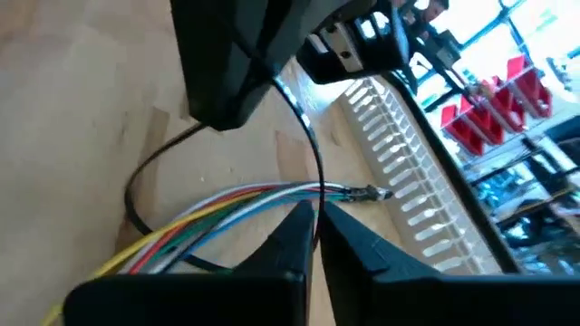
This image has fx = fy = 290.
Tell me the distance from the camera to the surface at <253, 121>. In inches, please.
8.7 inches or so.
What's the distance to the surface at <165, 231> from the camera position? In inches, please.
That's 4.8 inches.
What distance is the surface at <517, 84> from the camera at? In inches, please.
107.0 inches from the camera.
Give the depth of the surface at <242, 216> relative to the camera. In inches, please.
That's 6.2 inches.
